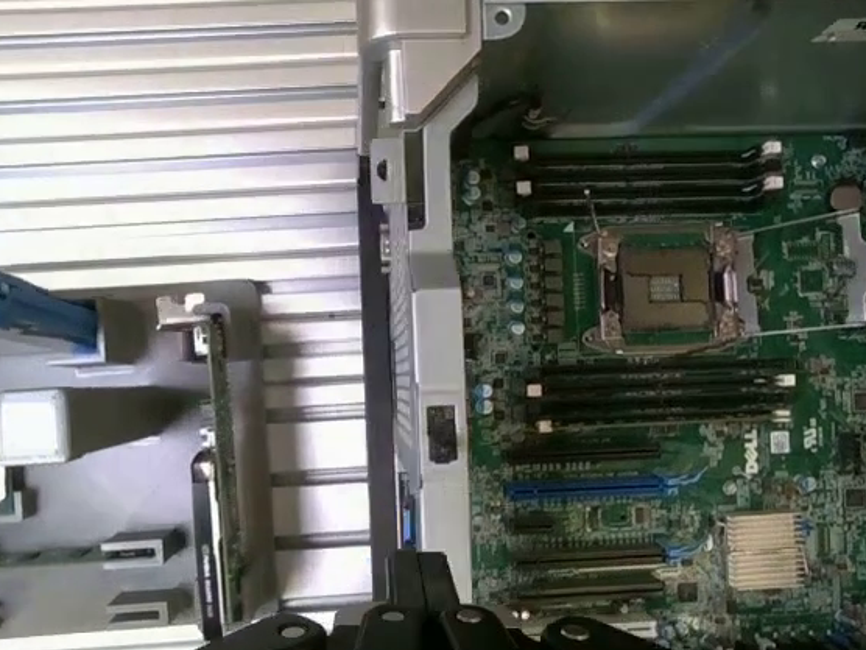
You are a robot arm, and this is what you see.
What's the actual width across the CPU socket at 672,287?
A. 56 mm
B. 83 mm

B

